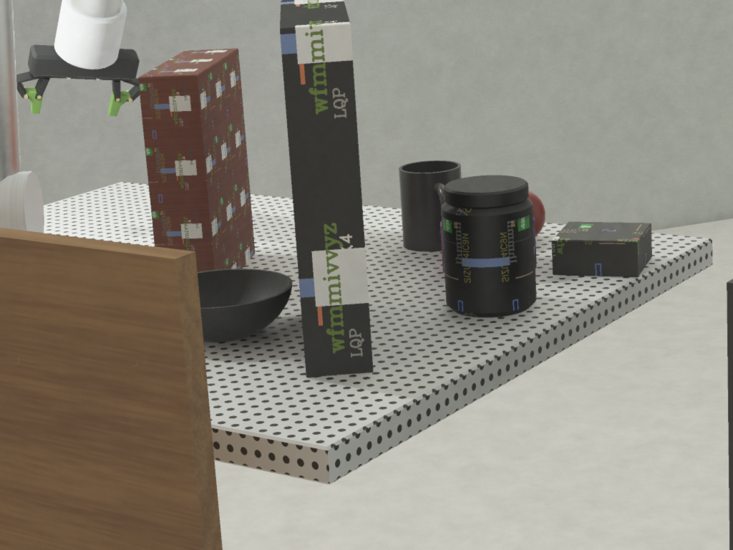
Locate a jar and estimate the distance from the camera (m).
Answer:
[488, 245], 1.571 m

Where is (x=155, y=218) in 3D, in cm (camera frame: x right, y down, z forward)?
(-20.3, -5.4, 169.9)

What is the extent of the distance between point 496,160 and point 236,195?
361.2 cm

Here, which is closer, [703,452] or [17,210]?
[17,210]

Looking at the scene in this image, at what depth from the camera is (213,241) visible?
1.703 m

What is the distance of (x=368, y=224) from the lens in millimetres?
1973

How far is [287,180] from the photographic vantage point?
16.918ft

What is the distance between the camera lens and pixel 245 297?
5.395 ft

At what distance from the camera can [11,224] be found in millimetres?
1628

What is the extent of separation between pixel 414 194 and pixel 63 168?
3.238 metres

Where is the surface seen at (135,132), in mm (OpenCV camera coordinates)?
(-650, -402, 4976)

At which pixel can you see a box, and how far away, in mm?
(326,186), 1420 mm

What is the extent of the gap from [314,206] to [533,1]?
397.2 cm

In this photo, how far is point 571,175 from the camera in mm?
5457

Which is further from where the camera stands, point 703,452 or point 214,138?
point 703,452

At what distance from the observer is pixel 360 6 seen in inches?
201.16

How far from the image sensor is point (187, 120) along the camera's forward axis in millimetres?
1668

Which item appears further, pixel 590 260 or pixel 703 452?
pixel 703 452

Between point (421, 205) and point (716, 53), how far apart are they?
389.4 cm
